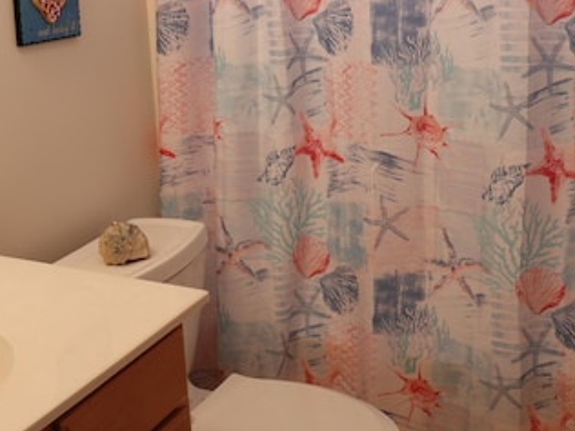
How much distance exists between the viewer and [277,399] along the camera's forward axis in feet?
6.53

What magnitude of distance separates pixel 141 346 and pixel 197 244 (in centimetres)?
70

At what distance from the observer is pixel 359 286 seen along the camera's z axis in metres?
2.19

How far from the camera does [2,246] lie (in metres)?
1.86

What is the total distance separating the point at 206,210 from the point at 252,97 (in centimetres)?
32

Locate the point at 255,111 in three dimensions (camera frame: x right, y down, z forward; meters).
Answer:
(-0.08, -0.25, 2.16)

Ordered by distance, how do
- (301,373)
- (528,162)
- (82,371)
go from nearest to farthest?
(82,371), (528,162), (301,373)

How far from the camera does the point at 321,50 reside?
2.05m

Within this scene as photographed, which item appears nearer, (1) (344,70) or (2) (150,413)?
(2) (150,413)

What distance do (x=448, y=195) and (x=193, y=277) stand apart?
592mm

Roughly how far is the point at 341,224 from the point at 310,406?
0.44m

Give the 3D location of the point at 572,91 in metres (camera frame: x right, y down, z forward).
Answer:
(0.57, -0.25, 1.88)

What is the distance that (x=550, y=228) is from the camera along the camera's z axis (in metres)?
1.97

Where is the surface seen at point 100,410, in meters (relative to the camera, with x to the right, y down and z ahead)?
(-0.26, 0.27, 1.29)

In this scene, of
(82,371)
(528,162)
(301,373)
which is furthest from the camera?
(301,373)

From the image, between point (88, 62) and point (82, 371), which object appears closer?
point (82, 371)

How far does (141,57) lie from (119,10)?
146mm

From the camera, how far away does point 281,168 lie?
7.07 feet

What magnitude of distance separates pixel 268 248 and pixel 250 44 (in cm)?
49

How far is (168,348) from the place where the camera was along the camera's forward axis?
1438mm

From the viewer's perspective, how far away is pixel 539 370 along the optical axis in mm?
2087

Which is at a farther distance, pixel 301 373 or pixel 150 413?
pixel 301 373

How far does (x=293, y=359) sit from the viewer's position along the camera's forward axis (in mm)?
2310
